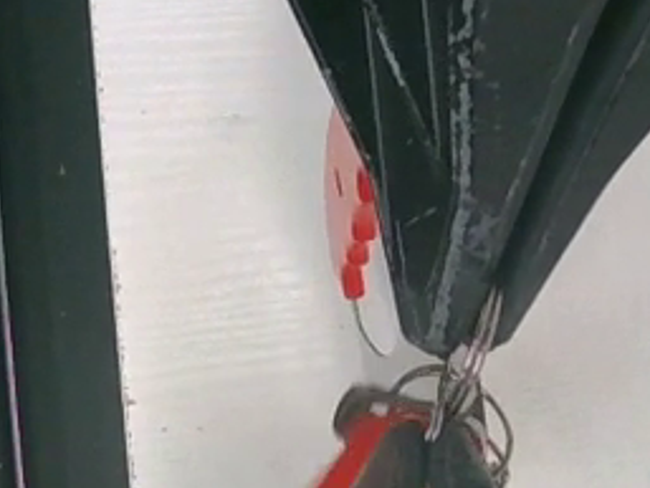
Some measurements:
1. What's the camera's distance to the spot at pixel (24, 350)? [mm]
326
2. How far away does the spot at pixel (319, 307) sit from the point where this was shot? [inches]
12.9
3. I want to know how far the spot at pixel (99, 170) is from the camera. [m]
0.336
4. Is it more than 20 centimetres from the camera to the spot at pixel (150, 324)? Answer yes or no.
Yes.
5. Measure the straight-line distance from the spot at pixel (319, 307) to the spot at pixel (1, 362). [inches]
4.0
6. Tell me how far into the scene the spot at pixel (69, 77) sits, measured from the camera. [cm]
33.9
